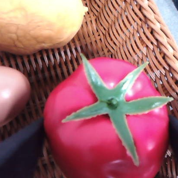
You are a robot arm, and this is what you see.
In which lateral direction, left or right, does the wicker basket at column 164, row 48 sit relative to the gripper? right
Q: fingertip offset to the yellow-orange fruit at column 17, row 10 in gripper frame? 60 mm to the left, 65 mm up, 33 mm forward
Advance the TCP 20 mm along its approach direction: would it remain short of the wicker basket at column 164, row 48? yes
